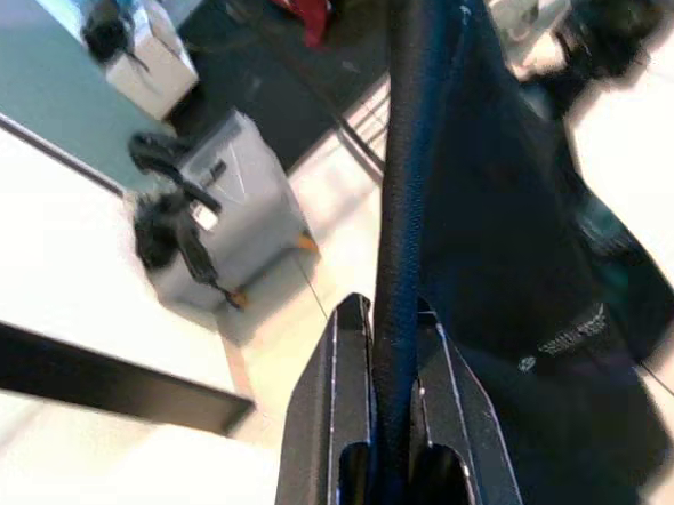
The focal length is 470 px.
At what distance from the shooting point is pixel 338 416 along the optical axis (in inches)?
2.67

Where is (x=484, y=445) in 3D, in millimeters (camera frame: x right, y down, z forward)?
(21, 27, 66)

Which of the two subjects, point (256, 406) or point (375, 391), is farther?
point (256, 406)

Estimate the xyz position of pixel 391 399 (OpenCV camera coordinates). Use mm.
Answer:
(9, 23, 74)

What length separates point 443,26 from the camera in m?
0.095

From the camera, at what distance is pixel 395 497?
0.237 feet

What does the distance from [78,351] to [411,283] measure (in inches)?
44.47

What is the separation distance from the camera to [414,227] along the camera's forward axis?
7.9 cm

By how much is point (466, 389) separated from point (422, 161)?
1.53 inches

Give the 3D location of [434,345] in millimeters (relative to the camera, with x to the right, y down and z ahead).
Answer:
(17, 16, 80)

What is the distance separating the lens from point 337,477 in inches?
2.46

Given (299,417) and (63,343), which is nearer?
(299,417)

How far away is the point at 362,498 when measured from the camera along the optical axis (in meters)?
0.066

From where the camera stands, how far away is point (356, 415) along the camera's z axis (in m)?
0.068

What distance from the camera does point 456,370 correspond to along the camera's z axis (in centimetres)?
7.6

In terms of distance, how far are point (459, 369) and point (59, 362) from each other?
114.5cm

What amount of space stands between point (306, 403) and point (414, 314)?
0.074 ft

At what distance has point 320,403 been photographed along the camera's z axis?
7.0 centimetres

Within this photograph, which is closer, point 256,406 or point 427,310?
point 427,310
